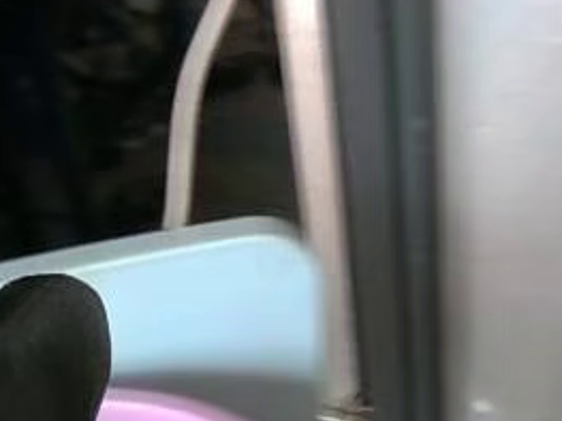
When you look at this photo, can you tell me which of the two, the spot at (227, 317) or the spot at (56, 402), is positioned farther away from the camera that took it?
the spot at (227, 317)
The spot at (535, 172) or the spot at (39, 398), farther from camera?
the spot at (535, 172)
From this vantage point, how far off is the spot at (464, 409) (cm)?
roughly 95.4 centimeters
i need the depth for the spot at (424, 295)
Use cm.
roughly 86.5 centimeters
i need the depth for the spot at (233, 347)
Use cm.
roughly 43.7 centimeters
